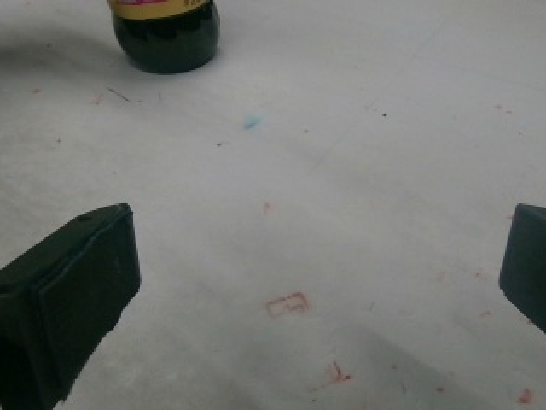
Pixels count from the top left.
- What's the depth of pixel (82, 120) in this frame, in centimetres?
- 20.7 centimetres
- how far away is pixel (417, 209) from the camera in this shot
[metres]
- 0.156 metres
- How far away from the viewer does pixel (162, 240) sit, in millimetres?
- 151 millimetres
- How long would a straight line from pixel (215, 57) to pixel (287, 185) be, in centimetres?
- 12.8 centimetres
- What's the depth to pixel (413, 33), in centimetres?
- 26.3 centimetres
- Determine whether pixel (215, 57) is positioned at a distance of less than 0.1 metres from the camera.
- no
